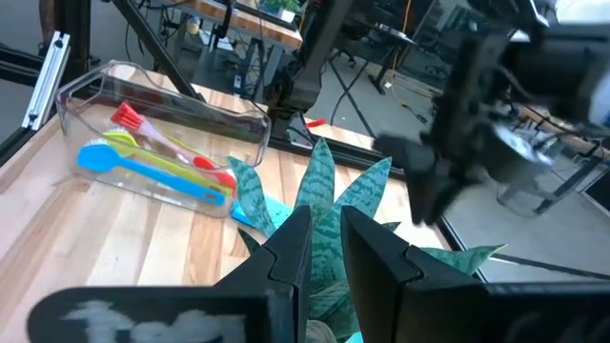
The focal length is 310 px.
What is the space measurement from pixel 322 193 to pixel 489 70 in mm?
195

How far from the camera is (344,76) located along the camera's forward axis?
4.428 metres

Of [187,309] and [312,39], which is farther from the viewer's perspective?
[312,39]

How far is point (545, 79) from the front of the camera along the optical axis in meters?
0.251

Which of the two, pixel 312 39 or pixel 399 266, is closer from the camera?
pixel 399 266

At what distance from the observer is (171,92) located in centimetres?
56.9

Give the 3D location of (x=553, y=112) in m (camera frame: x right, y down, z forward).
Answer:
(0.204, -0.046, 0.249)

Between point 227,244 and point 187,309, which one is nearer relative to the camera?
point 187,309

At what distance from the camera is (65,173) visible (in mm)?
402

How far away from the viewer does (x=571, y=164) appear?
3.530 metres

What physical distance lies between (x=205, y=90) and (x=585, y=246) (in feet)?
12.844

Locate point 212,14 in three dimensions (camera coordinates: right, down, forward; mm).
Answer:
(-408, -693, 1381)

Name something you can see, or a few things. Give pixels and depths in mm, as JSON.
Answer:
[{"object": "coloured brushes", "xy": [153, 158], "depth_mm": 431}]

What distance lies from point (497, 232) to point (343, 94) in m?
2.198

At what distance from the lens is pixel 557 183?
342.7 centimetres

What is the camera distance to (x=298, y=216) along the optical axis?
0.313 ft

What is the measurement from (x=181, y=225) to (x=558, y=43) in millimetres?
443

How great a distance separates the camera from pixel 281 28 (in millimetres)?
1521
